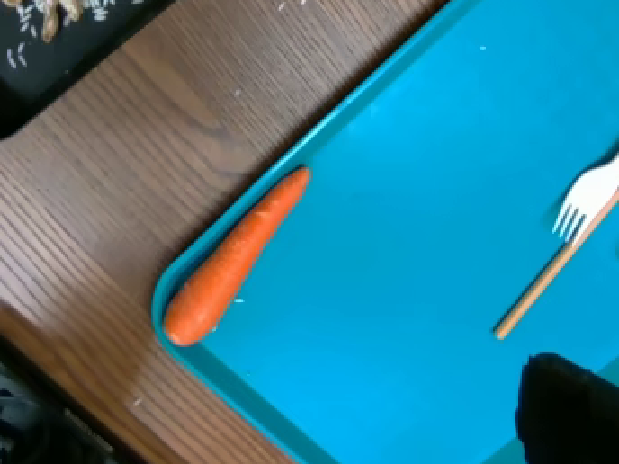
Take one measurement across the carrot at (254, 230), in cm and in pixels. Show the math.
True size ~ 13.5 cm
Endpoints: (172, 341), (302, 167)
Apparent size = sqrt((302 - 172)**2 + (341 - 167)**2) = 217 px
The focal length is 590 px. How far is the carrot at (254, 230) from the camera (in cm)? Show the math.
Depth = focal length * true size / apparent size = 590 * 13.5 / 217 = 36.7 cm
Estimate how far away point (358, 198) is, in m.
0.38
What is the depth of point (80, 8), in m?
0.33
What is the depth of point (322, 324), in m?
0.40
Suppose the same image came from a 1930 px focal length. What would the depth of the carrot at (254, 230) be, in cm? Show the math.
Depth = focal length * true size / apparent size = 1930 * 13.5 / 217 = 120.1 cm
